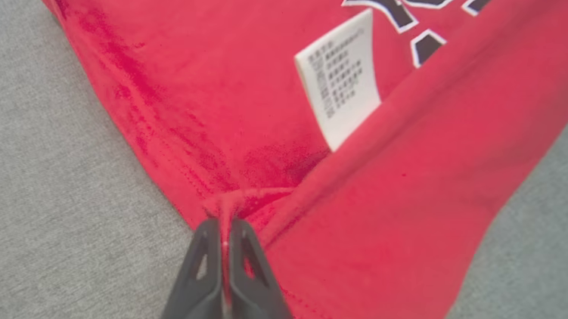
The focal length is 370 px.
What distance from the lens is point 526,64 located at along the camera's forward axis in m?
0.201

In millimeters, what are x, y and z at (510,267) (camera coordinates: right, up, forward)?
(95, -46, 163)

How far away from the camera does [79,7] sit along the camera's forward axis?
182 mm

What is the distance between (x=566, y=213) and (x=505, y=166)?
0.121ft

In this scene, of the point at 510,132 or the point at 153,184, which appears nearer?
the point at 153,184

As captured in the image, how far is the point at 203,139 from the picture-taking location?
0.524 feet

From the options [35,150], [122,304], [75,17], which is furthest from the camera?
[75,17]

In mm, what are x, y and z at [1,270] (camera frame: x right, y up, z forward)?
(-109, -42, 126)

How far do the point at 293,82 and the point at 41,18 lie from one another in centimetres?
14.3

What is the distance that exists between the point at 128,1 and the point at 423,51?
0.484ft

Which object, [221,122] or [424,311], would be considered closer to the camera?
[424,311]

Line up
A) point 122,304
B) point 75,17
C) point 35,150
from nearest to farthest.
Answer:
point 122,304, point 35,150, point 75,17

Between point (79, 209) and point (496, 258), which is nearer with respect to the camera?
point (79, 209)

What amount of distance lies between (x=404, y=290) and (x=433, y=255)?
0.020m

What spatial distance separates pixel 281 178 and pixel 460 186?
2.97 inches

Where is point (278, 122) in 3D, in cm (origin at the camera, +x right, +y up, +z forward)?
(-0.3, 1.6, 16.8)

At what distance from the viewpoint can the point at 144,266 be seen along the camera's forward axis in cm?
13.6

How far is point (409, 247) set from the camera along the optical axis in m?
0.150

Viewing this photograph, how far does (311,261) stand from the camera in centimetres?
14.0

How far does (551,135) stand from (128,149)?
0.198 metres

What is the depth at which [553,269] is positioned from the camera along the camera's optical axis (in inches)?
6.55

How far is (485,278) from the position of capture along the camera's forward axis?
0.520 ft

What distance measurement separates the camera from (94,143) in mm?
158
